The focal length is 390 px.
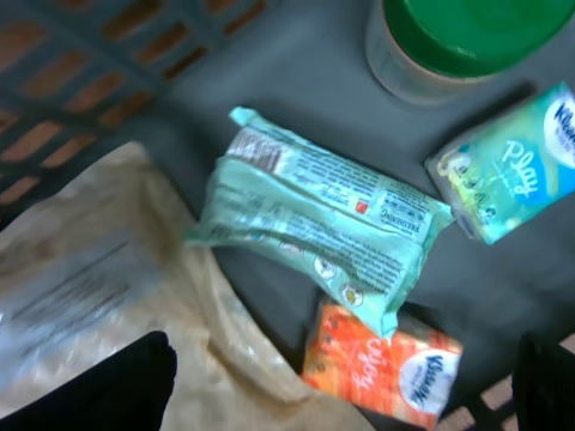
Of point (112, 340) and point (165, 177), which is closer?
point (112, 340)

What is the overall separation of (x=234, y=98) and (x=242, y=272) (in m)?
0.096

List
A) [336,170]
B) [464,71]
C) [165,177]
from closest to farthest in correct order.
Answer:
1. [464,71]
2. [336,170]
3. [165,177]

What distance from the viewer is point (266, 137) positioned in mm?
199

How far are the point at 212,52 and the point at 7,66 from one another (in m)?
0.087

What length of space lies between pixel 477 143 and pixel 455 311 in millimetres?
99

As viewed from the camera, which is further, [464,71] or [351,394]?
[351,394]

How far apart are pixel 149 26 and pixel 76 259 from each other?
107mm

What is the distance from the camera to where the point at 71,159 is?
0.688 feet

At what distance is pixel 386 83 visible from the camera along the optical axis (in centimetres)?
19.3

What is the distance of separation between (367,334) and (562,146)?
134mm

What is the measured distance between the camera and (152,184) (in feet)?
0.689

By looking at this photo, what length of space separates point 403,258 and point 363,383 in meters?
0.071

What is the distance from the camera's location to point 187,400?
0.201m

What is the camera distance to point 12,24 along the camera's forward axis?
12.4 cm

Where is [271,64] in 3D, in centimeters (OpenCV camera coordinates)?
(-0.8, -8.1, 21.1)

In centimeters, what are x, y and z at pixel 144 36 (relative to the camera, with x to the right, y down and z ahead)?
(-5.7, -7.1, 16.1)

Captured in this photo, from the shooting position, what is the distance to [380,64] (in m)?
0.182

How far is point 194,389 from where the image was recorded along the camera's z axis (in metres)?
0.201

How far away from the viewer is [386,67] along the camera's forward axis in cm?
17.7

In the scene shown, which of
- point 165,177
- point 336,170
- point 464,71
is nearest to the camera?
point 464,71

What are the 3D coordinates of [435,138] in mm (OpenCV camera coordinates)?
(82, -43, 209)

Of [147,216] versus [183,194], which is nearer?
[147,216]
